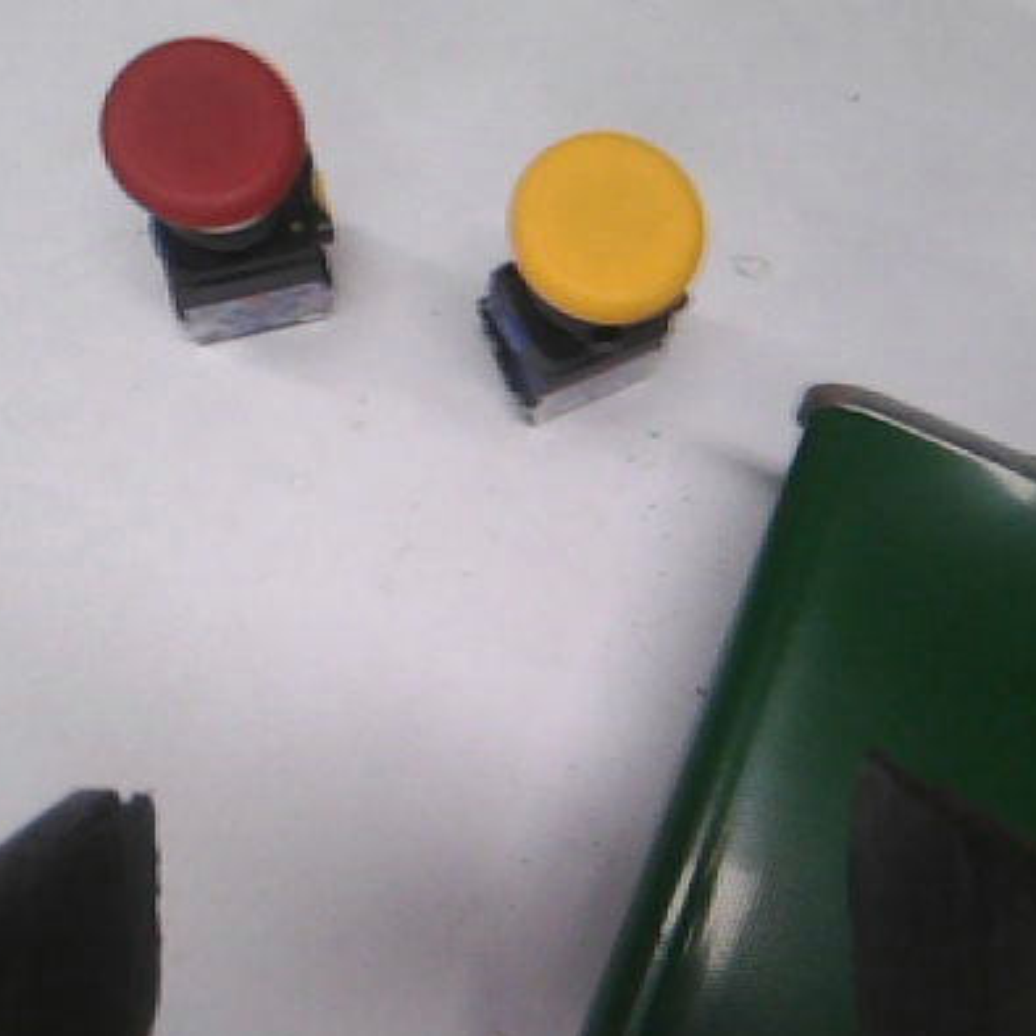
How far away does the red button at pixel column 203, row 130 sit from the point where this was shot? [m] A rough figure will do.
0.25 m

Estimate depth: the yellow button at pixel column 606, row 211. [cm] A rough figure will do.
25 cm

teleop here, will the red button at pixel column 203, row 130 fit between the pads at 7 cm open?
yep

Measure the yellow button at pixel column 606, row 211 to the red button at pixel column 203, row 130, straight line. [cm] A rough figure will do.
8 cm

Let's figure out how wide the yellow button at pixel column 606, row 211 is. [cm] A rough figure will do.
4 cm

